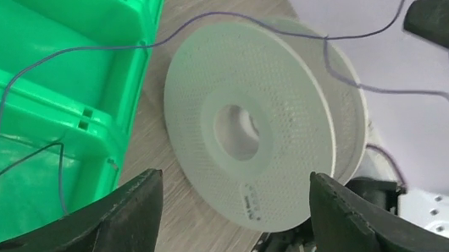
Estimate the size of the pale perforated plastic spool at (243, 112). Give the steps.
True size ≈ 19.3 cm
Opposite edges: (205, 26), (294, 226)
Size in the image = sqrt((294 - 205)^2 + (226 - 26)^2) = 219 px
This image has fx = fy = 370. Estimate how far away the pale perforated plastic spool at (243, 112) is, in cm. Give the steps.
Depth = focal length * true size / size in the image = 370 * 19.3 / 219 = 32.6 cm
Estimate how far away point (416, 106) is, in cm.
66.8
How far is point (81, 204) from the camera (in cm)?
30.4
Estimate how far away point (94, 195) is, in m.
0.297
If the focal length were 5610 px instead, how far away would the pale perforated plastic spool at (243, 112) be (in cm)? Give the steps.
Depth = focal length * true size / size in the image = 5610 * 19.3 / 219 = 494.4 cm
